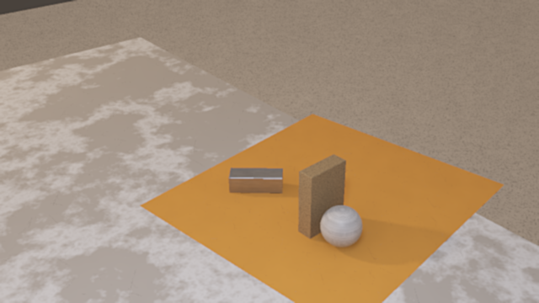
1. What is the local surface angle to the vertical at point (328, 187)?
0°
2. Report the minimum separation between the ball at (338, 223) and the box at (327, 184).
5 mm
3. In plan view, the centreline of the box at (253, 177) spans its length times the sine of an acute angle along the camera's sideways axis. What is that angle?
87°
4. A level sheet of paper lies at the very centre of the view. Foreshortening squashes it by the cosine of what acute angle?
60°
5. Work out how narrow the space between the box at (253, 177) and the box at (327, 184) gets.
86 mm
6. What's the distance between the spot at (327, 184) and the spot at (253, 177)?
152 mm
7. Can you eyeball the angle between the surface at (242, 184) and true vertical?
0°
